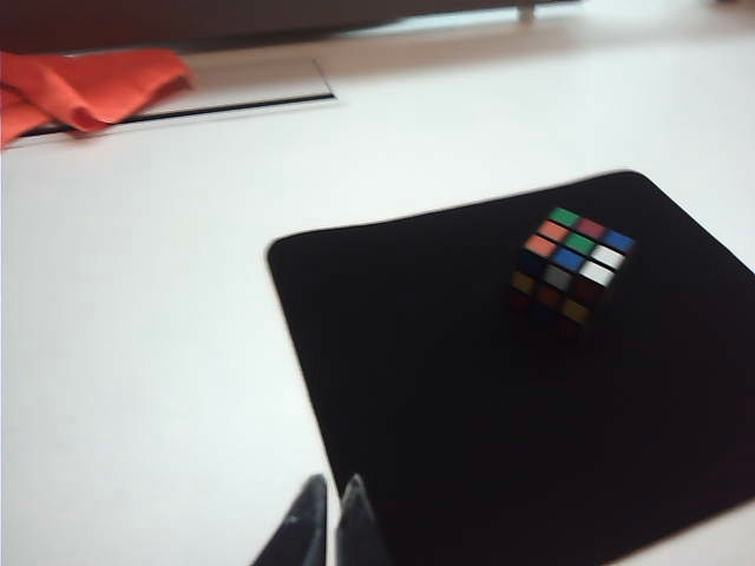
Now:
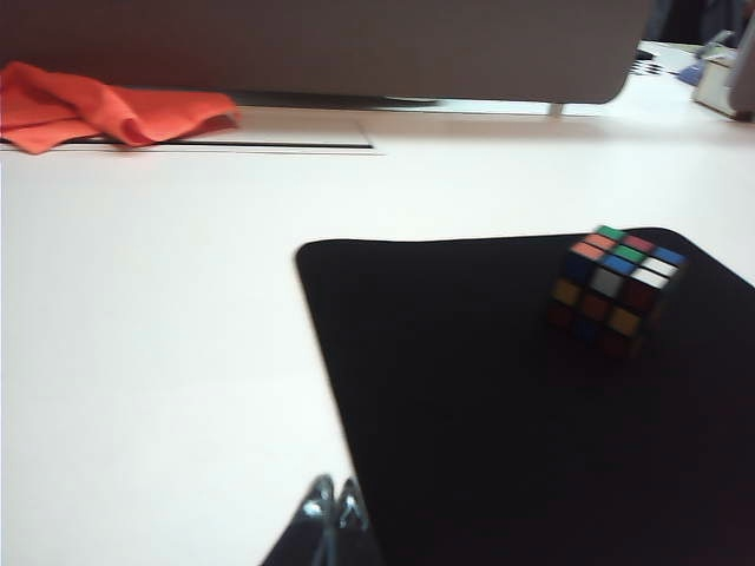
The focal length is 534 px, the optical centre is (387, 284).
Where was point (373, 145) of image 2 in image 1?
[333, 93]
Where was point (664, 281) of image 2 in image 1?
[611, 275]
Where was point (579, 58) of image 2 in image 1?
out of view
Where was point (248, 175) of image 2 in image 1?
[209, 153]
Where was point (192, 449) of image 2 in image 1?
[195, 482]
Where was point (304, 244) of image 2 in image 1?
[274, 242]
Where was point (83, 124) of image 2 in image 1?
[32, 109]
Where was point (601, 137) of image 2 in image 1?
[574, 46]
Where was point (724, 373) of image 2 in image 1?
[669, 341]
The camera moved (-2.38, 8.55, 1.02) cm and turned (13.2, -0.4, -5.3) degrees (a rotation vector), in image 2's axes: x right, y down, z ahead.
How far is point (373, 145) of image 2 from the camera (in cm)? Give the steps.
Match in image 1: (333, 93)
Lens distortion: small
With the camera's turn undone = (333, 93) rotated by (-13.2, 0.4, 5.3) degrees = (351, 220)
Parallax in y = 220 - 145 = 75 px
Pixels from centre = 220 - 284 = -64 px
Depth = (focal length * move down - pixels from centre * move ahead) / parallax = (534 * 8.55 - (-64) * 1.02) / 75 = (4565.7 - (-65.28)) / 75 = 4630.98 / 75 = 61.7 cm
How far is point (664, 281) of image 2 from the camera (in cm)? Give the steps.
Match in image 1: (611, 275)
Lens distortion: small
With the camera's turn undone = (611, 275) rotated by (-13.2, 0.4, 5.3) degrees = (616, 422)
Parallax in y = 422 - 281 = 141 px
Pixels from centre = 422 - 284 = 138 px
Depth = (focal length * move down - pixels from centre * move ahead) / parallax = (534 * 8.55 - 138 * 1.02) / 141 = (4565.7 - 140.76) / 141 = 4424.94 / 141 = 31.4 cm
